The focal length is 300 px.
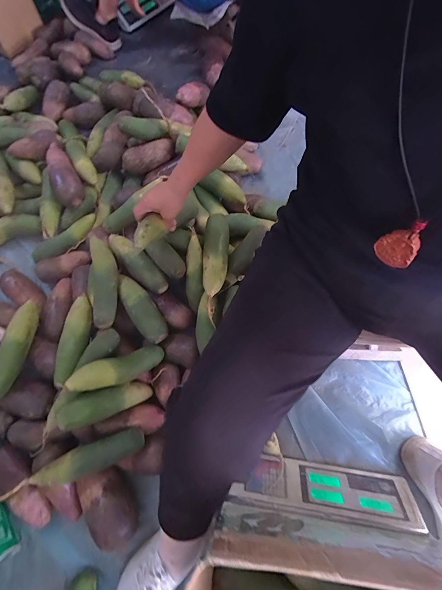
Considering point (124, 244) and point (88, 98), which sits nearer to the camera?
point (124, 244)

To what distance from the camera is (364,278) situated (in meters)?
0.361

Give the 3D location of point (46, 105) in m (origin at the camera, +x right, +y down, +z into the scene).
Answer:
(-0.591, -0.642, 1.020)

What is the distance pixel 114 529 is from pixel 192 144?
676 millimetres

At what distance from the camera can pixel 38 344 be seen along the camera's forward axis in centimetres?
69.5

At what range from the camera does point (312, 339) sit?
37.6 cm

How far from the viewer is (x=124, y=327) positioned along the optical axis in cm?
67.7

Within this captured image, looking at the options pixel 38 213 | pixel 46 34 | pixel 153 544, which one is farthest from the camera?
pixel 46 34

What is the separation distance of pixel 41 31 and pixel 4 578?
70.88 inches

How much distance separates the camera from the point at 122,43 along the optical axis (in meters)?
1.259

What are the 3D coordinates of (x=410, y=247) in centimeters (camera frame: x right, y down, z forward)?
(16.5, -4.2, 26.3)

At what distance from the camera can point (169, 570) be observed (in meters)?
0.488

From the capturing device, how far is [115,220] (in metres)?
0.793

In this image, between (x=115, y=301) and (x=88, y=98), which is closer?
(x=115, y=301)

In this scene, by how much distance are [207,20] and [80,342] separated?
1.137m

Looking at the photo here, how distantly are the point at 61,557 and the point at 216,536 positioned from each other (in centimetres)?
44.2

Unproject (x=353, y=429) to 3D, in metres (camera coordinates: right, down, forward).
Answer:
(0.283, 0.286, 0.641)

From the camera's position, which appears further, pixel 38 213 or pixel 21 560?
pixel 38 213

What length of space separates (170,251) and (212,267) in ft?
0.477

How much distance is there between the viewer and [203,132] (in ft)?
1.519

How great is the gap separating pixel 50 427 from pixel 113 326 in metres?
0.231

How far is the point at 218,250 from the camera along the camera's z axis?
2.202 ft

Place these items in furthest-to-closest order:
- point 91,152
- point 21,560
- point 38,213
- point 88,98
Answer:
point 88,98 → point 91,152 → point 38,213 → point 21,560
